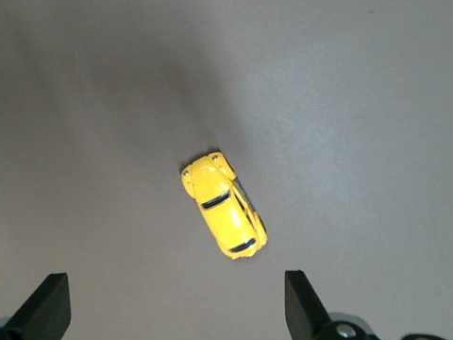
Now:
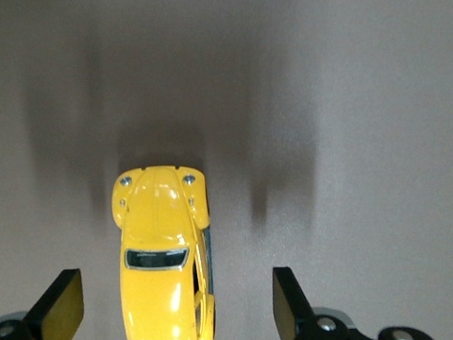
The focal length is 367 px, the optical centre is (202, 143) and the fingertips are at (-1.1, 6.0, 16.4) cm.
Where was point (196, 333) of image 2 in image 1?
[252, 227]
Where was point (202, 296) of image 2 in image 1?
[247, 210]
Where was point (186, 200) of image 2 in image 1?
[218, 168]
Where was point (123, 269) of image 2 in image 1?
[203, 212]
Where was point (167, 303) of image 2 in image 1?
[231, 218]
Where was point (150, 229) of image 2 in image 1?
[207, 189]
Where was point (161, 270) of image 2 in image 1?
[220, 204]
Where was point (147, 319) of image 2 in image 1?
[226, 231]
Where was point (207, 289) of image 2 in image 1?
[249, 207]
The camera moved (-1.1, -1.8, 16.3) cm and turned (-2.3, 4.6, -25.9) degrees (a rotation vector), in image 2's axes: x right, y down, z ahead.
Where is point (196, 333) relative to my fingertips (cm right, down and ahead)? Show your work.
In image 1: (252, 227)
Lens distortion: small
Without the rotation = (252, 227) rotated by (2.3, -4.6, 25.9) degrees = (185, 219)
Disparity in y = 219 - 333 = -114 px
Pixels from centre = 219 - 143 = 76 px
Depth = (focal length × move down - pixels from centre × move ahead) / disparity = (367 × (-1.8) - 76 × 16.3) / (-114) = (-660.6 - 1238.8) / (-114) = -1899.4 / (-114) = 16.7 cm
Right of the camera ≈ -0.3 cm
Down from the camera ≈ 8.8 cm
Offset = (right, down, depth) - fingertips = (-0.3, 8.8, 16.7) - (-1.1, 6.0, 16.4) = (0.8, 2.8, 0.3) cm
Between the fingers? no
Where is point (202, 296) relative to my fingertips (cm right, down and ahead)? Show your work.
In image 1: (247, 210)
Lens distortion: small
Without the rotation = (247, 210) rotated by (2.3, -4.6, 25.9) degrees = (188, 201)
Disparity in y = 201 - 296 = -95 px
Pixels from centre = 201 - 143 = 58 px
Depth = (focal length × move down - pixels from centre × move ahead) / disparity = (367 × (-1.8) - 58 × 16.3) / (-95) = (-660.6 - 945.4) / (-95) = -1606 / (-95) = 16.9 cm
Right of the camera = (x - centre x) × depth / focal length = (202 - 202) × 16.9 / 367 = 0.0 cm
Down from the camera = (y - centre y) × depth / focal length = (296 - 143) × 16.9 / 367 = 7.0 cm
Offset = (right, down, depth) - fingertips = (0.0, 7.0, 16.9) - (-1.1, 6.0, 16.4) = (1.1, 1.0, 0.5) cm
Between the fingers? maybe
